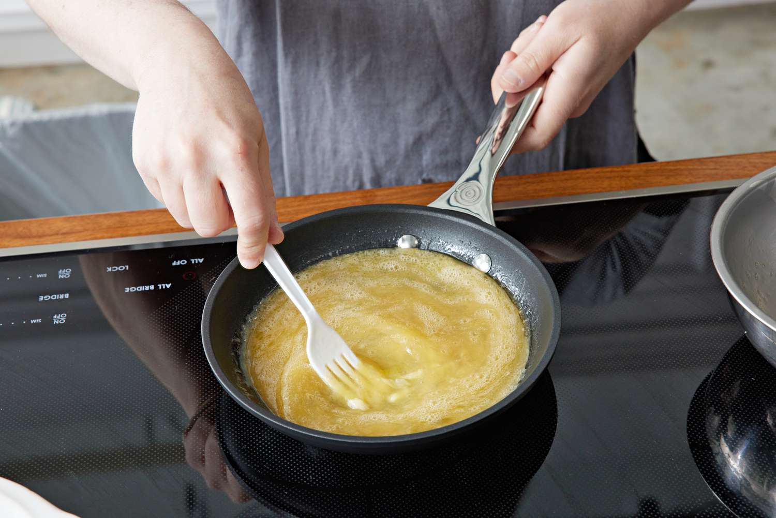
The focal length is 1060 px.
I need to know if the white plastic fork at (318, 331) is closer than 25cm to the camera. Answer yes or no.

no

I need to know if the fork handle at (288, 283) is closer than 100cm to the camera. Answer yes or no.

yes

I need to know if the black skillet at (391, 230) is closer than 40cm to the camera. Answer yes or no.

no

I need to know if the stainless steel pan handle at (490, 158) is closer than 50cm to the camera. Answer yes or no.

no

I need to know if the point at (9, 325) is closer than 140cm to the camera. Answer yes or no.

yes

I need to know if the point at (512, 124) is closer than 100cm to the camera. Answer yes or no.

yes

